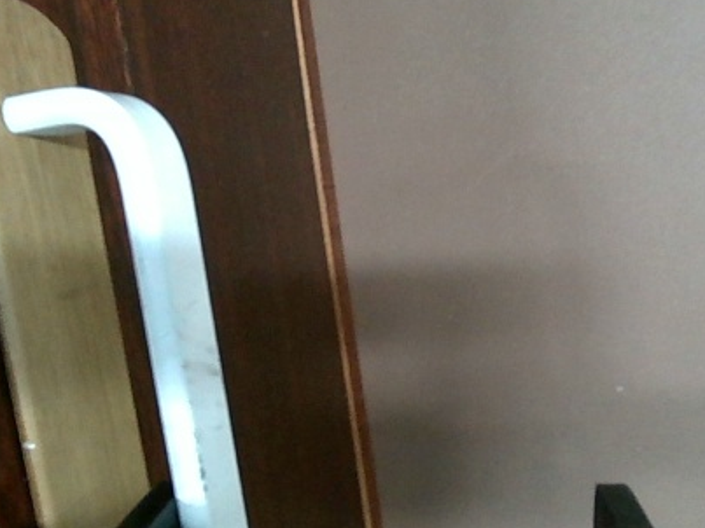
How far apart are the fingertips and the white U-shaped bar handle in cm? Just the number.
9.4

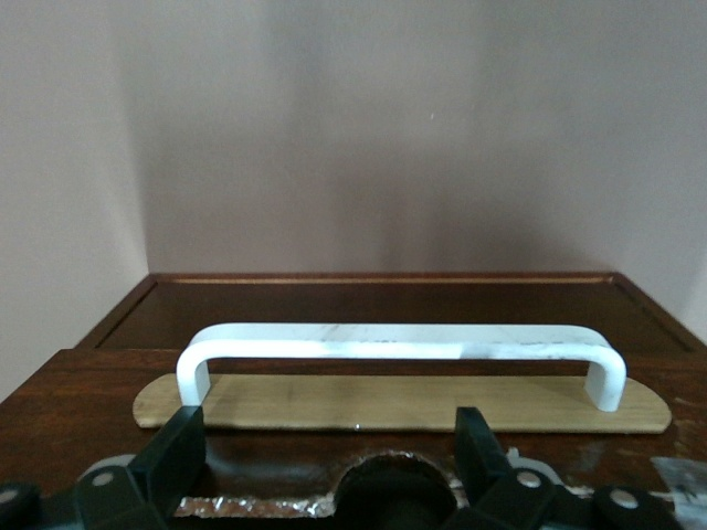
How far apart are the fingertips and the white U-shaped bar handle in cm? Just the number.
5.0

